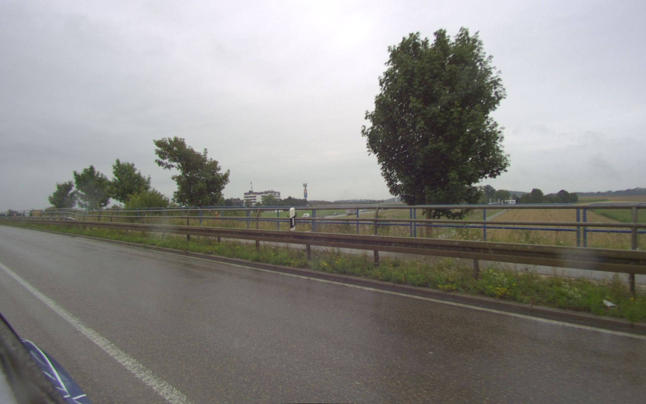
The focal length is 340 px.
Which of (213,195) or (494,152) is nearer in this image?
(494,152)

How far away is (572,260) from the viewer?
15.3 feet

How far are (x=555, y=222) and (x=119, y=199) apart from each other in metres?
35.0

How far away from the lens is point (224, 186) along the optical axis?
24625mm

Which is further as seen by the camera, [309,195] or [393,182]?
[393,182]

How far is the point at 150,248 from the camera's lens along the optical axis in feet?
39.0

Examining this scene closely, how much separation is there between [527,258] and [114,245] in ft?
51.1

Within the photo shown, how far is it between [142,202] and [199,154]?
7988mm

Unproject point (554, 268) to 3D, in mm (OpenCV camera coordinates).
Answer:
(3666, 1025, 5203)

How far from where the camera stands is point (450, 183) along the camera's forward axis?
1172cm

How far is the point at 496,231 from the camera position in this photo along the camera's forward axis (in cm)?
896

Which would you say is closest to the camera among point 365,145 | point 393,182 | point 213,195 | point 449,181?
point 449,181

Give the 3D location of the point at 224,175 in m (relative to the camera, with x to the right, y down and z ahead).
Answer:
(-6.78, -1.78, 24.27)

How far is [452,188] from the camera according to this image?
10.8 meters

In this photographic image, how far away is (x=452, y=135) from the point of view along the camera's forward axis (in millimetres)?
12620

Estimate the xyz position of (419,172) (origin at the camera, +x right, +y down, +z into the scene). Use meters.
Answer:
(3.75, -1.00, 12.36)

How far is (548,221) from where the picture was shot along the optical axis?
509 centimetres

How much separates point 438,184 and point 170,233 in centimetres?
992

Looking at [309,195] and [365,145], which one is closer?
[309,195]

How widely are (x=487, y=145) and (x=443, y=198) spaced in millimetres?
2237

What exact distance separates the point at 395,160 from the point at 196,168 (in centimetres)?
1593

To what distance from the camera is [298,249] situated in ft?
30.5

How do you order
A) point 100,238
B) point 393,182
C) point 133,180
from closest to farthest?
point 393,182, point 100,238, point 133,180
